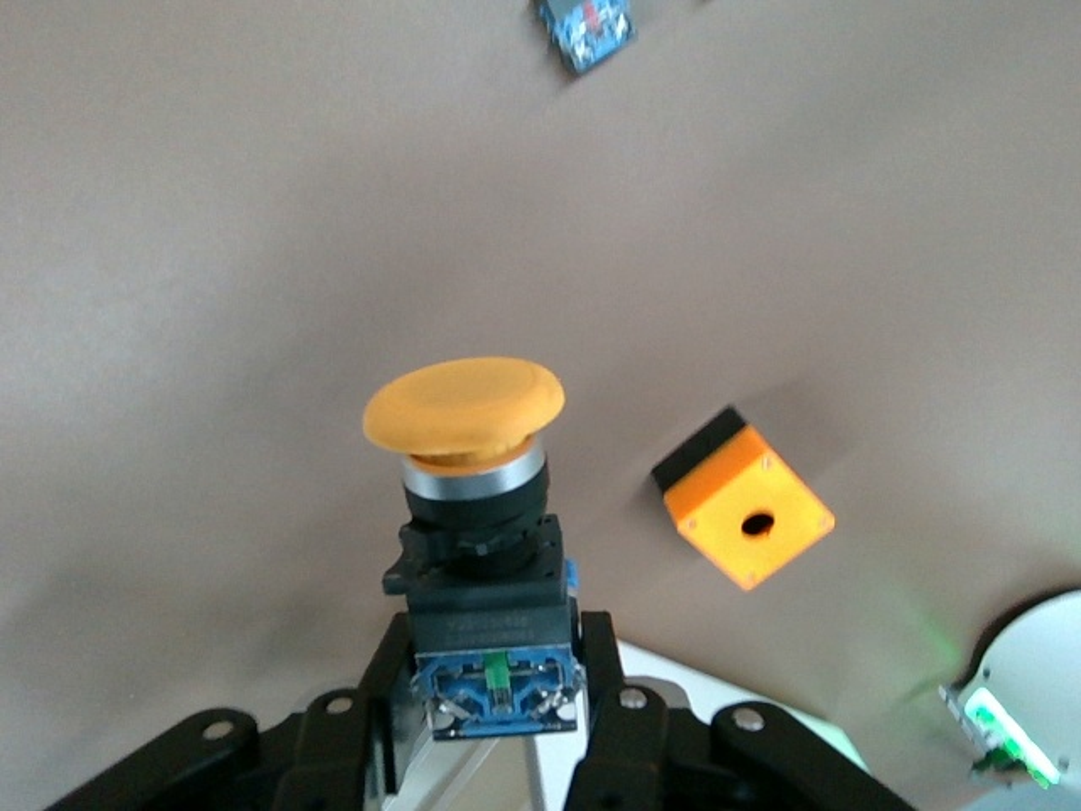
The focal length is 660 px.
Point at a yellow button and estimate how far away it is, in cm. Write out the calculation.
Pixel: (470, 409)
Endpoints: (363, 429), (563, 395)
Span in pixels = sqrt((563 - 363)^2 + (429 - 395)^2) = 203 px
Actual span ≈ 3.9 cm
Distance = focal length * actual span / span in pixels = 660 * 3.9 / 203 = 12.7 cm
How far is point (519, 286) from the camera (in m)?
0.38
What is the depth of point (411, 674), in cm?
14.0
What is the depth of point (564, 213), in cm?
36.4
